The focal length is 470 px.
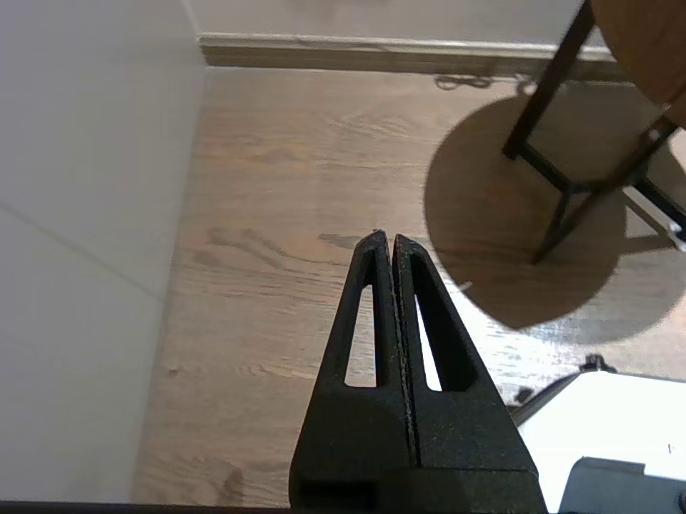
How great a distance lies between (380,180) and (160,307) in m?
0.468

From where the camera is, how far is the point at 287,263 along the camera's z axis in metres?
0.859

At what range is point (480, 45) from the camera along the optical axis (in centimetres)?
91.5

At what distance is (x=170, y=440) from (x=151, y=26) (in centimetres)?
67.0

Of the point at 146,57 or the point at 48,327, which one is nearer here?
the point at 48,327

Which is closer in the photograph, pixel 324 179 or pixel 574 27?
pixel 574 27

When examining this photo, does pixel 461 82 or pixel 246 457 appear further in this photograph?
pixel 461 82

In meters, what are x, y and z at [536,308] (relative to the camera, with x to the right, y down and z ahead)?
(0.338, 0.089, 0.804)

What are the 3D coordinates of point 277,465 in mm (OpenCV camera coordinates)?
(-104, 336, 747)

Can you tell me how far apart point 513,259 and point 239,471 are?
0.593m

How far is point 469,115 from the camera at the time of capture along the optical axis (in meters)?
0.945

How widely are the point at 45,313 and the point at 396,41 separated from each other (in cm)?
76.6

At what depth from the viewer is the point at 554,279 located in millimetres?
822

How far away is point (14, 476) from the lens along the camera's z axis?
0.509 meters

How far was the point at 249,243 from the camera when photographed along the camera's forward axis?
877 millimetres

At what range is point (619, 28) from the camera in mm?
419

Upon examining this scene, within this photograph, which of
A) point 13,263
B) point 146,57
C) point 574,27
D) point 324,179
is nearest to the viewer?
point 13,263

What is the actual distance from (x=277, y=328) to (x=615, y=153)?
0.729 meters

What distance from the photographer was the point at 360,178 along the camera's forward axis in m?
0.907

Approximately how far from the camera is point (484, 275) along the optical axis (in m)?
0.829

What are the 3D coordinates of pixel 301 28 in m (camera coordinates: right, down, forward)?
(-0.079, -0.443, 0.911)

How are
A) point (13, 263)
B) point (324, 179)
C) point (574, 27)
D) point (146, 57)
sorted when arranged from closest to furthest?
point (13, 263) → point (574, 27) → point (146, 57) → point (324, 179)

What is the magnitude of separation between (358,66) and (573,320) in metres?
0.655
